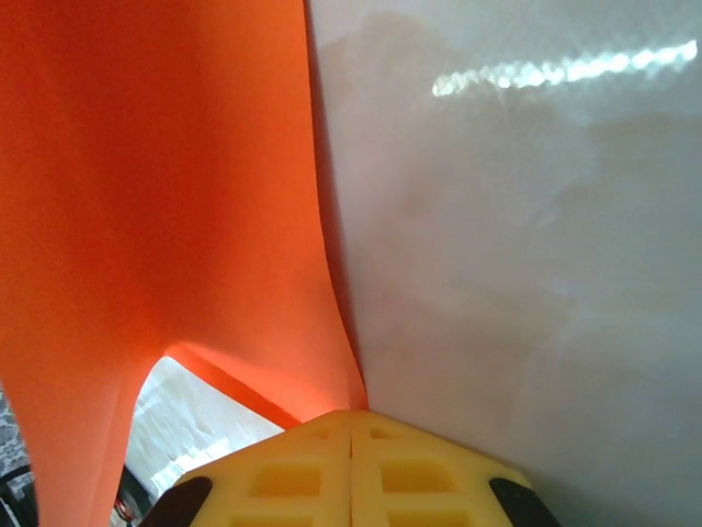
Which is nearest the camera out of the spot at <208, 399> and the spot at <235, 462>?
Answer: the spot at <235, 462>
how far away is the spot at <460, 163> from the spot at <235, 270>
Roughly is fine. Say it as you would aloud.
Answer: two inches
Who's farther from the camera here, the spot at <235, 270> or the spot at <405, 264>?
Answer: the spot at <235, 270>
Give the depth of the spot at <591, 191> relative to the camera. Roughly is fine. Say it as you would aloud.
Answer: two inches
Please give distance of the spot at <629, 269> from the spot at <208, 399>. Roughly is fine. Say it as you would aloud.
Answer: six inches
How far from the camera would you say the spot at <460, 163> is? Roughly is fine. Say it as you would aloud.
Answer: two inches
